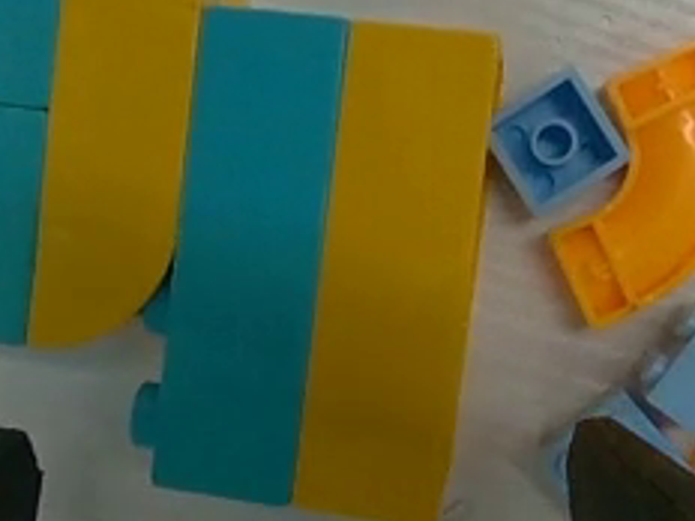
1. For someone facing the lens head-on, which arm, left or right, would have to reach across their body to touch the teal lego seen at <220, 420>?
Left.
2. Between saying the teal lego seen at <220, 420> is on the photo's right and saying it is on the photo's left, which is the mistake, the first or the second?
The first.
